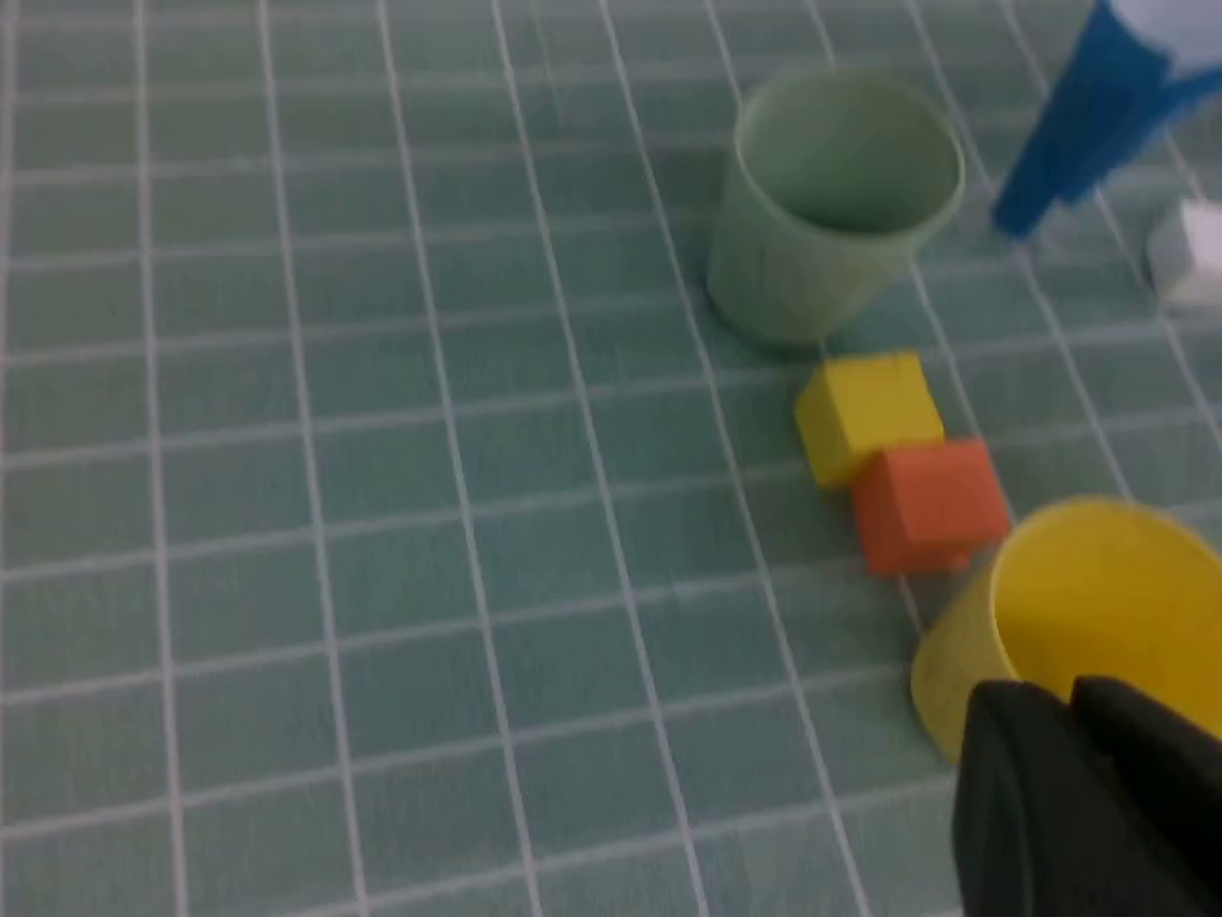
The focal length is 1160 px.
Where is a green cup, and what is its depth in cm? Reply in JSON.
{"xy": [846, 163], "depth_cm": 43.3}
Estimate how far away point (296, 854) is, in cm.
34.7
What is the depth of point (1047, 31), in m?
0.581
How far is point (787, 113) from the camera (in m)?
0.414
